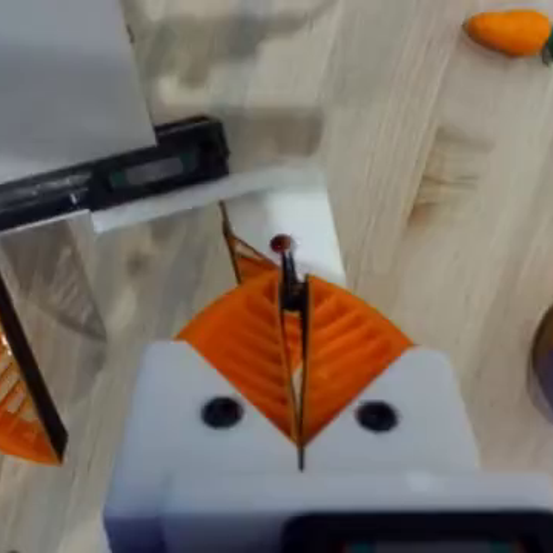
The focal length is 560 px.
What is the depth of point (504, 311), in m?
0.454
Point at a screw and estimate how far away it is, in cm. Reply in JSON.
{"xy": [221, 413], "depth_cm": 14.1}
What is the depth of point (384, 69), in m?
0.390
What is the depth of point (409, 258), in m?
0.427
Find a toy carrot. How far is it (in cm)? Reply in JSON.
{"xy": [515, 31], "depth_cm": 37.7}
